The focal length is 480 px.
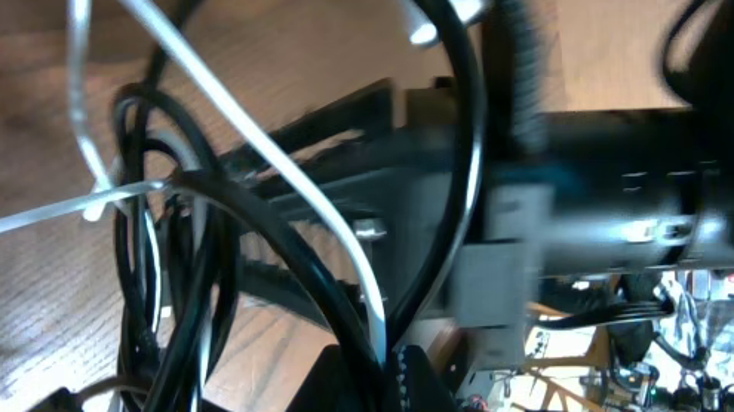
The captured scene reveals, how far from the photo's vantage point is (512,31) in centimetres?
11.7

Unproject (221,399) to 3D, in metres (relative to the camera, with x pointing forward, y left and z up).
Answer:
(0.294, 0.088, -0.118)

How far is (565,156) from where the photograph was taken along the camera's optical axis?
5.52 inches

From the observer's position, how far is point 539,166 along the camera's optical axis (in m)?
0.138

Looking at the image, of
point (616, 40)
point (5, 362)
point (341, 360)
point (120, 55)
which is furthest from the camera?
point (616, 40)

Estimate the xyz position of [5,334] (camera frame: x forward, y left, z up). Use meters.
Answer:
(0.204, 0.152, -0.054)

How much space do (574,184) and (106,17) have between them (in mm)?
218

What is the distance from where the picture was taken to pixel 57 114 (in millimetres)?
213

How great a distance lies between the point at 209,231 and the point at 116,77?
0.496ft

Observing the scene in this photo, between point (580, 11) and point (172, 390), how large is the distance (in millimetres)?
779

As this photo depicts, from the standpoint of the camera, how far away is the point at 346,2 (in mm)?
354

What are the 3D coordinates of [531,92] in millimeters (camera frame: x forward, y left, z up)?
(127, -44, 30)

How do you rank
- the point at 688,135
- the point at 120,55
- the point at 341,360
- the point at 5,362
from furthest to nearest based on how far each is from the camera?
the point at 120,55
the point at 5,362
the point at 688,135
the point at 341,360

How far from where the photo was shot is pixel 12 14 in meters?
0.197

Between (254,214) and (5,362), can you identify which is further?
(5,362)

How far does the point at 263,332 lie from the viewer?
12.41 inches

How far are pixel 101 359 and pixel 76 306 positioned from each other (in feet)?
0.099

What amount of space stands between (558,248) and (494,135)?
40mm

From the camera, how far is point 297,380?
34.4 centimetres

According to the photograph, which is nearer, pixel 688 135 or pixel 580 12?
pixel 688 135

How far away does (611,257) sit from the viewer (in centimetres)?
14.5

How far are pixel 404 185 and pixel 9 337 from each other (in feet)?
0.627

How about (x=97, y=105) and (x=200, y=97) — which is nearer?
(x=97, y=105)
